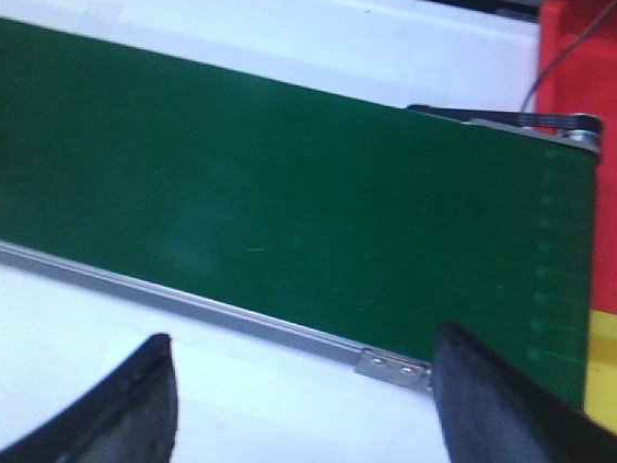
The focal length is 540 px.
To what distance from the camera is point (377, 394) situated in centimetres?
33.8

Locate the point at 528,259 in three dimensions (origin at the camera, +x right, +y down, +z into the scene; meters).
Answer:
(0.121, 0.016, 0.300)

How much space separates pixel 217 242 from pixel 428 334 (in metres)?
0.123

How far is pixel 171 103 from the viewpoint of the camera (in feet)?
1.084

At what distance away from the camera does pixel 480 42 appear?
44.3cm

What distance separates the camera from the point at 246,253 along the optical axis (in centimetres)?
29.6

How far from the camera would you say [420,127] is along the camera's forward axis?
0.329 m

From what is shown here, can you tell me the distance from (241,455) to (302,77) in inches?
10.95

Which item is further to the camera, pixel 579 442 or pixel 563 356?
pixel 563 356

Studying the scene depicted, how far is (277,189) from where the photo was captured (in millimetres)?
311

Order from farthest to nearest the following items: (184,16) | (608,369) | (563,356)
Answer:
1. (184,16)
2. (608,369)
3. (563,356)

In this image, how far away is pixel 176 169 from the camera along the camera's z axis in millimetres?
314

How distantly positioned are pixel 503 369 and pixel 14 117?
328 millimetres

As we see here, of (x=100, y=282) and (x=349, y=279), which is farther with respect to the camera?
(x=100, y=282)

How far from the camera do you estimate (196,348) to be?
13.63 inches

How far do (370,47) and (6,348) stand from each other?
344 mm

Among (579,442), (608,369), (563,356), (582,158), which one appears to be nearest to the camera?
(579,442)

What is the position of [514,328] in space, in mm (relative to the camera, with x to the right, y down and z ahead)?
(107, 51, 285)

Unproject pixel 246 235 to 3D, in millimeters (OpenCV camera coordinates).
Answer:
(-34, 2, 299)

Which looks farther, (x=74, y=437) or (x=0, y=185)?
(x=0, y=185)

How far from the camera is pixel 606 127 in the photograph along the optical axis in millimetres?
413

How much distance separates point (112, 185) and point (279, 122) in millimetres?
105

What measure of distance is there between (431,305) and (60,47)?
0.281m
